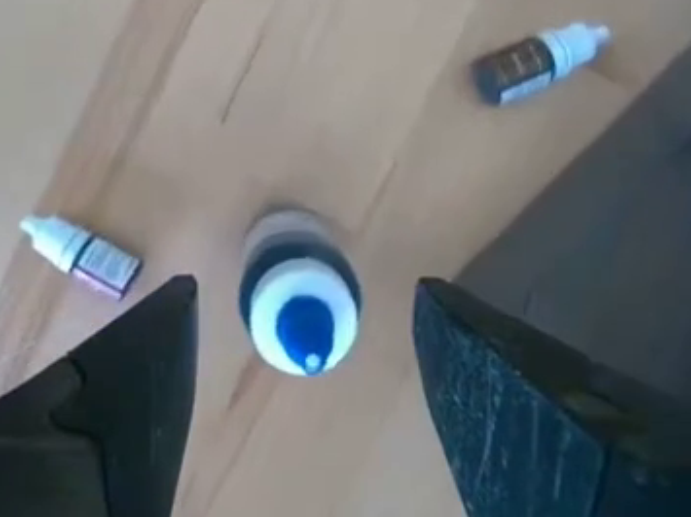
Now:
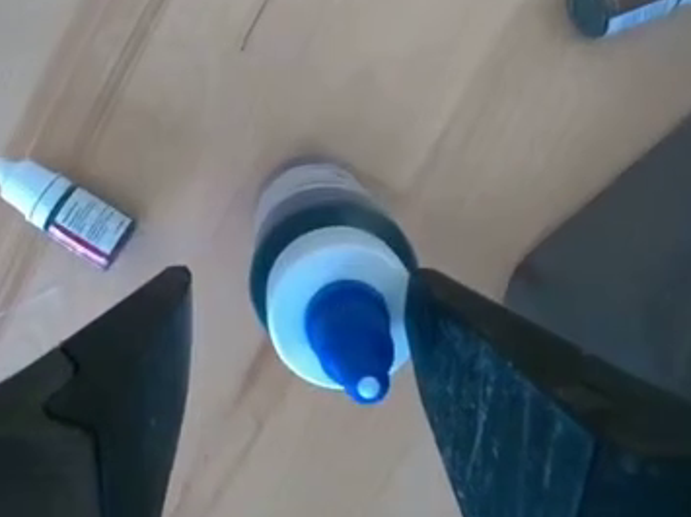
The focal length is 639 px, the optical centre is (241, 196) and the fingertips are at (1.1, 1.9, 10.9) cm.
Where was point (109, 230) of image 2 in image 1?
[122, 269]
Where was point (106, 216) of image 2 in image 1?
[119, 259]
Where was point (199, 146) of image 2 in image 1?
[192, 198]
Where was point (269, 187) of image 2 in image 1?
[250, 232]
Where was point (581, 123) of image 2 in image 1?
[490, 170]
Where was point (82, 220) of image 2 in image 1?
[100, 263]
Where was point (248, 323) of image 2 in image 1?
[236, 341]
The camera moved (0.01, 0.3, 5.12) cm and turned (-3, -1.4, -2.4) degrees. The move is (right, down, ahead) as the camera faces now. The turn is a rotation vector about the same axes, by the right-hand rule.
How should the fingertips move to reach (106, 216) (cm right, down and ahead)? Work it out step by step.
Same point in image 1: (119, 259)
Lens distortion: small
Without the rotation = (119, 259) rotated by (3, 1.4, 2.4) degrees = (134, 220)
Shift in x = 134 − 106 = 28 px
Pixels from centre = 134 − 241 = -107 px
Depth = (focal length × move right − pixels from centre × move ahead) / shift = (639 × 0.01 − (-107) × 5.12) / 28 = (6.39 − (-547.84)) / 28 = 554.23 / 28 = 19.8 cm
Right of the camera = (x − centre x) × depth / focal length = (106 − 241) × 19.8 / 639 = -4.2 cm
Down from the camera = (y − centre y) × depth / focal length = (216 − 196) × 19.8 / 639 = 0.6 cm
Offset = (right, down, depth) − fingertips = (-4.2, 0.6, 19.8) − (1.1, 1.9, 10.9) = (-5.3, -1.3, 8.9) cm
Would closing now pinch that exact spot? no
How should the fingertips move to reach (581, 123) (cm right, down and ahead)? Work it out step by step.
Same point in image 1: (490, 170)
Lens distortion: small
Without the rotation = (490, 170) rotated by (3, 1.4, 2.4) degrees = (511, 147)
Shift in x = 511 − 581 = -70 px
Pixels from centre = 511 − 241 = 270 px
Depth = (focal length × move right − pixels from centre × move ahead) / shift = (639 × 0.01 − 270 × 5.12) / (-70) = (6.39 − 1382.4) / (-70) = -1376.01 / (-70) = 19.7 cm
Right of the camera = (x − centre x) × depth / focal length = (581 − 241) × 19.7 / 639 = 10.5 cm
Down from the camera = (y − centre y) × depth / focal length = (123 − 196) × 19.7 / 639 = -2.3 cm
Offset = (right, down, depth) − fingertips = (10.5, -2.3, 19.7) − (1.1, 1.9, 10.9) = (9.4, -4.2, 8.8) cm
Would closing now pinch that exact spot? no
